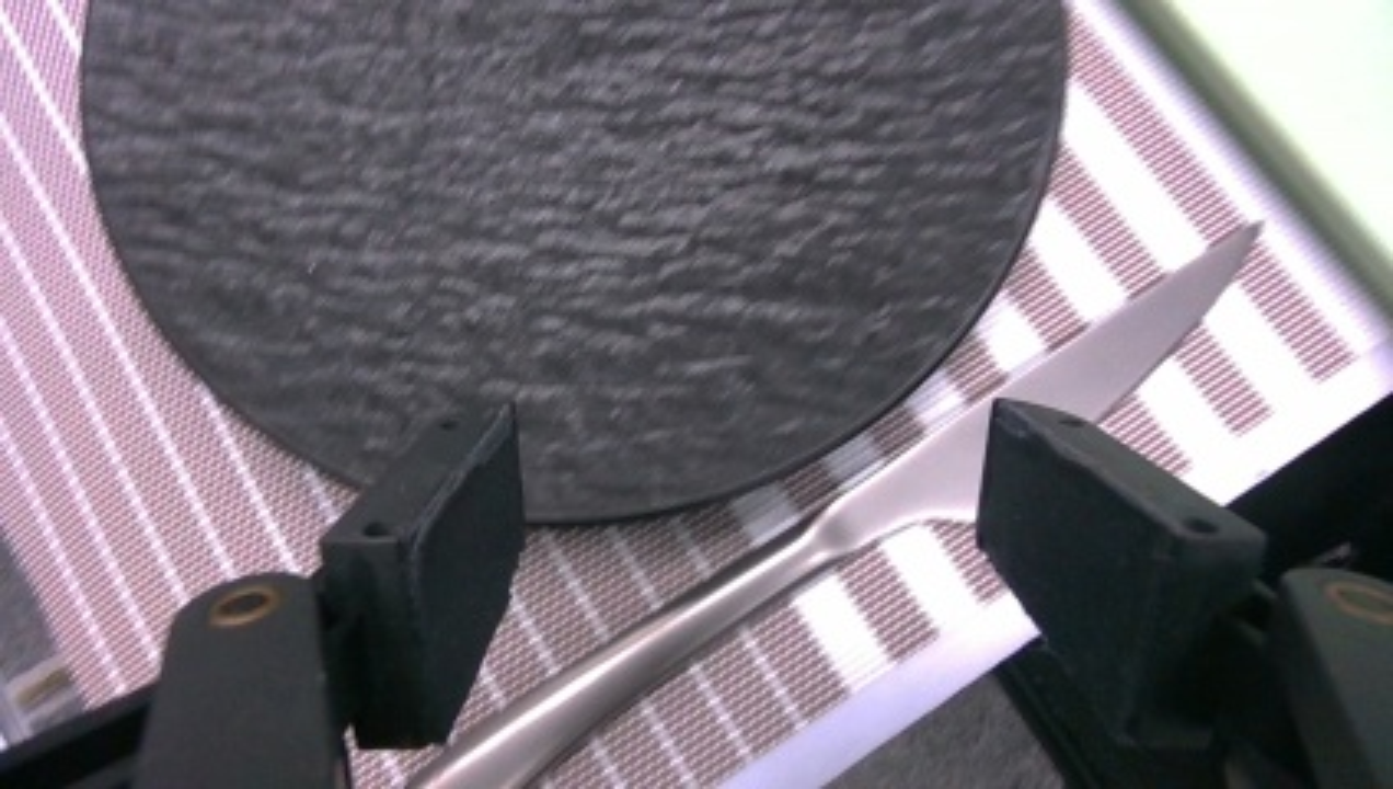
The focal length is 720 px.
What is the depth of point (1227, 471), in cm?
15.3
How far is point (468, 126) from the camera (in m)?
0.16
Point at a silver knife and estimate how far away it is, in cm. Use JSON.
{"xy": [924, 484], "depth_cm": 15.4}
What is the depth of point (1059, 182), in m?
0.17
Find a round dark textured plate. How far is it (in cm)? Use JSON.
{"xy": [652, 218], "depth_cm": 15.6}
